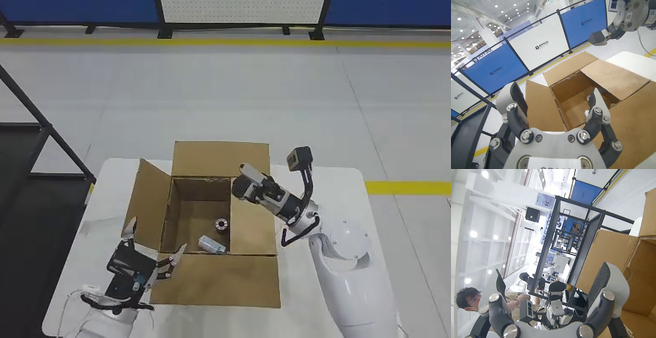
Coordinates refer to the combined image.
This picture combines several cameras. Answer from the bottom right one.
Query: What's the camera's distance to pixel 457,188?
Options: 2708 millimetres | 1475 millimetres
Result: 2708 millimetres
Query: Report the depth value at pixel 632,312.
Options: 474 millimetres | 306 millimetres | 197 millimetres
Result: 306 millimetres
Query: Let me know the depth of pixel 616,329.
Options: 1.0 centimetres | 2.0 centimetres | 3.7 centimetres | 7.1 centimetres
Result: 7.1 centimetres
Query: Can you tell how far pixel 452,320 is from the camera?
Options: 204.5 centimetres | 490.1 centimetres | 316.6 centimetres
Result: 316.6 centimetres
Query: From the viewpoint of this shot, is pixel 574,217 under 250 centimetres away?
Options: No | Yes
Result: Yes
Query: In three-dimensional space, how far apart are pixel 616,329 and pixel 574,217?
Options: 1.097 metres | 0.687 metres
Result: 1.097 metres
